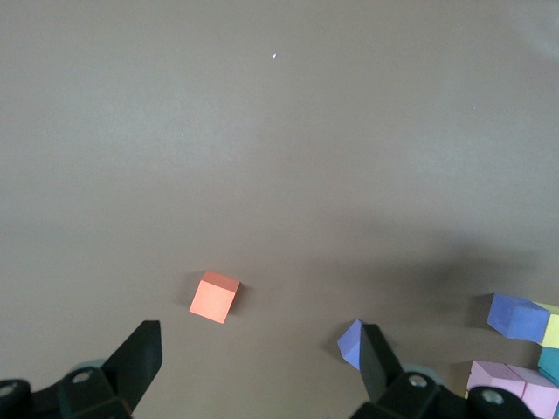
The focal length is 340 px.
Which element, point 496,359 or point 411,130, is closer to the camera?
point 411,130

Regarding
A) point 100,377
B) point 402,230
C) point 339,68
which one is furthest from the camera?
point 402,230

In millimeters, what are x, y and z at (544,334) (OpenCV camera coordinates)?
(442, 205, 565)

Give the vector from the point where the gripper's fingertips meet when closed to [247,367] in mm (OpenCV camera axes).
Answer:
(-56, 234, 482)

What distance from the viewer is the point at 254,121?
58.5cm

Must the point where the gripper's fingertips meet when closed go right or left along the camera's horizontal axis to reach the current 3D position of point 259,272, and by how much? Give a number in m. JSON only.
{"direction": "left", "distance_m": 0.031}

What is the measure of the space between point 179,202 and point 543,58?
2.221 feet

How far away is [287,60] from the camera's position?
572 millimetres

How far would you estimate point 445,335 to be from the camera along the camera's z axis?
64.1 cm

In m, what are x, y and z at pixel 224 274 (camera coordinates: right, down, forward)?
(-0.107, 0.112, 0.621)

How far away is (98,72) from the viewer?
571 millimetres

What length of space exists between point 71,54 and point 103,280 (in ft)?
1.303

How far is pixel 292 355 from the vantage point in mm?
643

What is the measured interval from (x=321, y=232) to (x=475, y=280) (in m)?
0.304

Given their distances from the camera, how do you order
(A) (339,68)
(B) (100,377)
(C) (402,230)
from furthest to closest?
(C) (402,230)
(A) (339,68)
(B) (100,377)

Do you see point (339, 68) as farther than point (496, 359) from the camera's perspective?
No

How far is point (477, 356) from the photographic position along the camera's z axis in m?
0.648

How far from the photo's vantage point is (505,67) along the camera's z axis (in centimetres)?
57.7

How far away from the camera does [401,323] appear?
2.089 ft

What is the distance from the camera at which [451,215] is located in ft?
2.002

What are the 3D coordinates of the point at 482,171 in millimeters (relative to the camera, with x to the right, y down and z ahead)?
(358, -75, 600)

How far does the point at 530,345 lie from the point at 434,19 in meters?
0.627

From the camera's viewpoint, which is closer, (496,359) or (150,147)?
(150,147)

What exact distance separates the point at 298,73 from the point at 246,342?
1.627 ft

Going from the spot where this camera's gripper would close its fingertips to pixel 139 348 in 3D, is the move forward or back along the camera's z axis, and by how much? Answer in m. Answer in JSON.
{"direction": "back", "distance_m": 0.036}

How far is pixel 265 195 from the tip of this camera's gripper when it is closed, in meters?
0.449

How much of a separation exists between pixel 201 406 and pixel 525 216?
27.86 inches
